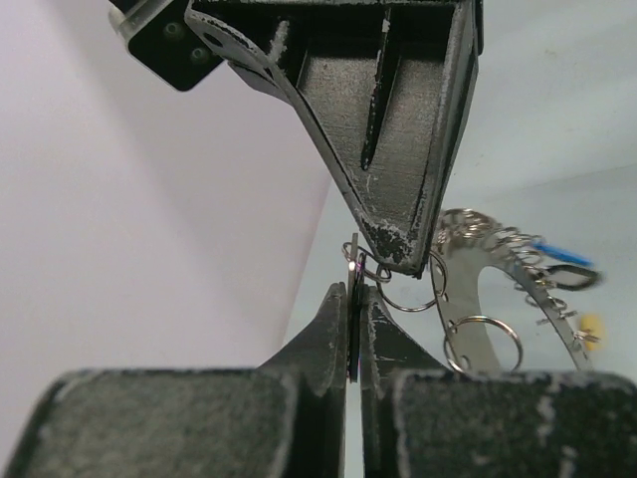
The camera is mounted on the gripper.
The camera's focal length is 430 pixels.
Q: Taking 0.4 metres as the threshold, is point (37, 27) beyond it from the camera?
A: yes
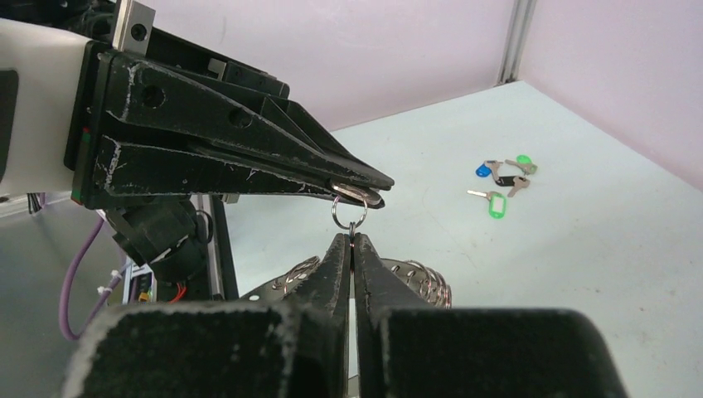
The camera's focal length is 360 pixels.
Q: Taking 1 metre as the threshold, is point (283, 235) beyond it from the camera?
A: no
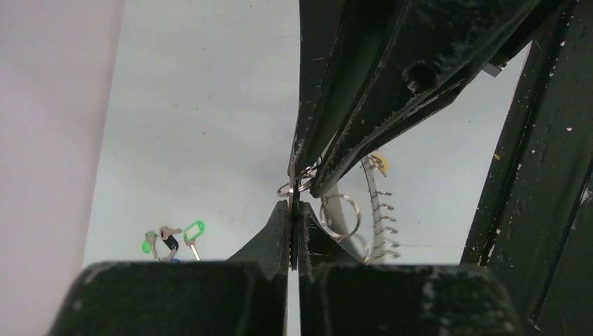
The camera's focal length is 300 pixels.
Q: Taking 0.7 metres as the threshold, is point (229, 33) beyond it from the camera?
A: no
